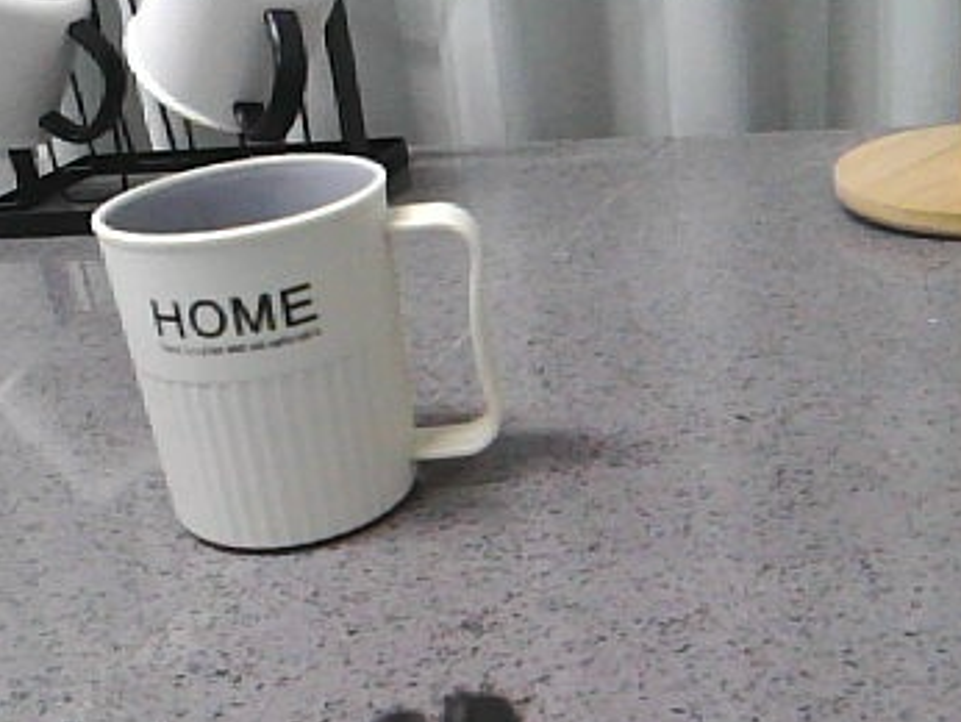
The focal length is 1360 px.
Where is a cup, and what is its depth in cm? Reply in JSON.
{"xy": [251, 267], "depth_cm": 34.9}
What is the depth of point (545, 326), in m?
0.529
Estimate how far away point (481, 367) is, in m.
0.408
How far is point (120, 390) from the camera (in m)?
0.526
